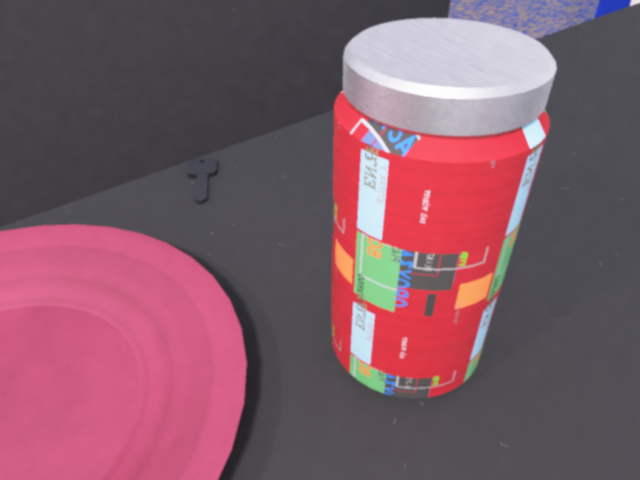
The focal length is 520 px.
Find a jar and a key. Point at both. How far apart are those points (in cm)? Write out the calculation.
Jar: at (429, 194), depth ≈ 15.5 cm
Key: at (202, 176), depth ≈ 36.0 cm
Offset in the image plane ≈ 11.8 cm
Depth offset = 36.0 − 15.5 = 20.5 cm
Distance = √(offset in the image plane² + depth offset²) = √(11.8² + 20.5²) = 23.7 cm
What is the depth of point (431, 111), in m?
0.142
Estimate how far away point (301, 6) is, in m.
0.780
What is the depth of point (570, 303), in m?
0.270
